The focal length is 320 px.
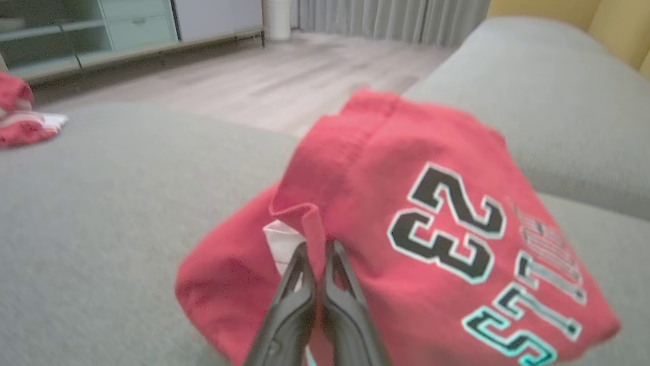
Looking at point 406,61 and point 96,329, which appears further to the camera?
point 406,61

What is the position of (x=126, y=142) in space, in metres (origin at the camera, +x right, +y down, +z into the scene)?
(-0.214, -0.044, 0.341)

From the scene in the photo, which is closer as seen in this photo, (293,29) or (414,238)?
(414,238)

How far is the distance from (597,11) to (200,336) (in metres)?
2.67

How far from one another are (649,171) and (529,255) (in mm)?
446

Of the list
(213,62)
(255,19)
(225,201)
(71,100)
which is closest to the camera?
(225,201)

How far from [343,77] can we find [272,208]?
2.13m

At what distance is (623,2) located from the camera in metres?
1.51

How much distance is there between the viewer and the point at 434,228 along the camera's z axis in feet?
0.34

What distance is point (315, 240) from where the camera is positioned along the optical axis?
98mm

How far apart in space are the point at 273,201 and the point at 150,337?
0.327 ft

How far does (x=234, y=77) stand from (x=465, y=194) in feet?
7.11

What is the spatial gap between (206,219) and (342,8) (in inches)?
154.12

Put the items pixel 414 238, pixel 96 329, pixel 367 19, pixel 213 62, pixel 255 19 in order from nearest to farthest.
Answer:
pixel 414 238
pixel 96 329
pixel 213 62
pixel 255 19
pixel 367 19

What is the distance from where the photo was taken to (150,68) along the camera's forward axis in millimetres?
2222

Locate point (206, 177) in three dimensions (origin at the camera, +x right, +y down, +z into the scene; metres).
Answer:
(-0.102, -0.004, 0.272)

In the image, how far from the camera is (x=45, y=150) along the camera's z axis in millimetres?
325

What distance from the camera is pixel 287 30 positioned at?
325.1 cm

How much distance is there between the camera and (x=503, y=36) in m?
1.25

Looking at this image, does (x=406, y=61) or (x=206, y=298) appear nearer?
(x=206, y=298)

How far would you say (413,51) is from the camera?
3.02 metres

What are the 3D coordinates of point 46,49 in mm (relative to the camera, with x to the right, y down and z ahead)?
(-1442, -695, 1642)

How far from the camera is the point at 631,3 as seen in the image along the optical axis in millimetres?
1375
